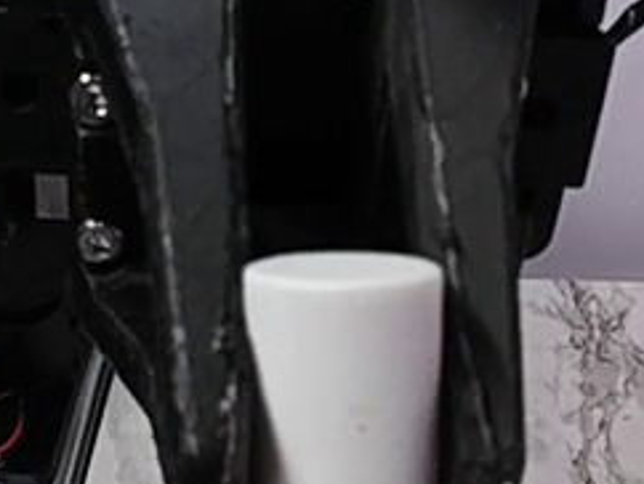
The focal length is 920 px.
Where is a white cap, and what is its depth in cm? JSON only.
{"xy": [344, 325], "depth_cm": 6.6}
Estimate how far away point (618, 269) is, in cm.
82.5
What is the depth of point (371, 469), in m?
0.066
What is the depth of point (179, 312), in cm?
7.5
